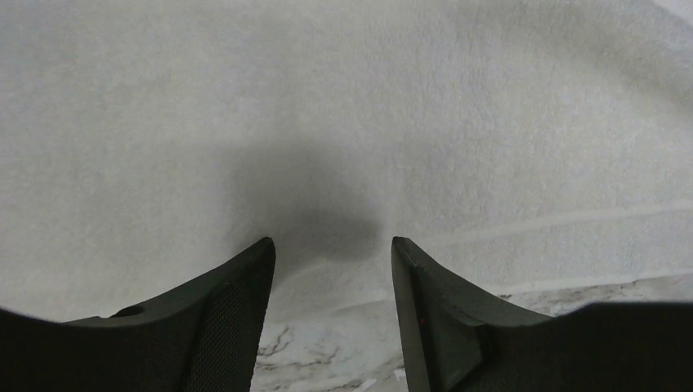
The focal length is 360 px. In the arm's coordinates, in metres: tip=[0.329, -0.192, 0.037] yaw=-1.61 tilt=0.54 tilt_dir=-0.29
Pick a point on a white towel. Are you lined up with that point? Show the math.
White towel: pixel (333, 124)
Going straight down, the gripper lands at: (329, 232)
Error right in the picture ≈ 0.002 m
Error up in the picture ≈ 0.048 m
Picture right, in the arm's axes = (cos(yaw), sin(yaw)) = (cos(-1.61), sin(-1.61)) = (-0.039, -0.999)
Picture up, in the arm's axes = (-sin(yaw), cos(yaw)) = (0.999, -0.039)
Move = error right * picture right + error up * picture up = 0.002 * (-0.039, -0.999) + 0.048 * (0.999, -0.039) = (0.048, -0.004) m
Goal = tip + move = (0.329, -0.192) + (0.048, -0.004) = (0.377, -0.196) m
Distance to move = sqrt(0.048^2 + (-0.004)^2) = 0.048 m
Lined up (within 0.02 m)? 0.048 >= 0.02, so no
